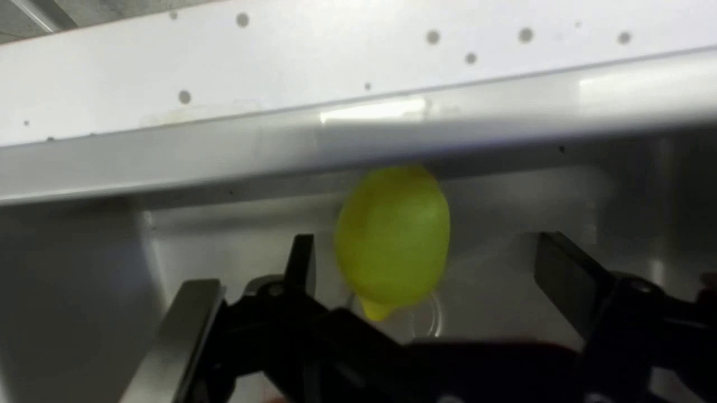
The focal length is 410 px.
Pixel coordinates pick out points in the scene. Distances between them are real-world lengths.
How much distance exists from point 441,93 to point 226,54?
0.169ft

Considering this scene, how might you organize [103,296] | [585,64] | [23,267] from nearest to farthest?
[585,64]
[23,267]
[103,296]

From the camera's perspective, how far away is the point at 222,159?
0.328ft

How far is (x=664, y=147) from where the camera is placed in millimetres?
150

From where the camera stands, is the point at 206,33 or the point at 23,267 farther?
the point at 23,267

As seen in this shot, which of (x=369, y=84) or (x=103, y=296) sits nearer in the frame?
(x=369, y=84)

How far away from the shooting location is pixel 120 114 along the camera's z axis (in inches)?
4.04

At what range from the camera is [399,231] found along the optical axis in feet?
0.42

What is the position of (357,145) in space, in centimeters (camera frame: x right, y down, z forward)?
(0.0, -1.3, 9.6)

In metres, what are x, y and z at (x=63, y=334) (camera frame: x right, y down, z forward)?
(-0.106, 0.047, 0.148)

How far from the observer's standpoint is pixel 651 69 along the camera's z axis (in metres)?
0.08

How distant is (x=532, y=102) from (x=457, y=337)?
0.389 ft

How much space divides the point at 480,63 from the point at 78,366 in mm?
171

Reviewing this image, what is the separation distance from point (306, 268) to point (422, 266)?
3.7cm

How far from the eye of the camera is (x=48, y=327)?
0.14 m

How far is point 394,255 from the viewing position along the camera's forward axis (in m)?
0.13

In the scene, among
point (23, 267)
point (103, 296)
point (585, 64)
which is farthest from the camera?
point (103, 296)

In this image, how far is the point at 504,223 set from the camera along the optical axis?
165 millimetres

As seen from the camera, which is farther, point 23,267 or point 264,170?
point 23,267

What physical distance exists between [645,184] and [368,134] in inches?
4.78

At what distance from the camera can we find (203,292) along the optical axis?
0.351ft

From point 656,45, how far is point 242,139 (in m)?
0.09

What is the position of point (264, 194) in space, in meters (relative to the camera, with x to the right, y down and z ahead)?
(-0.039, -0.003, 0.172)
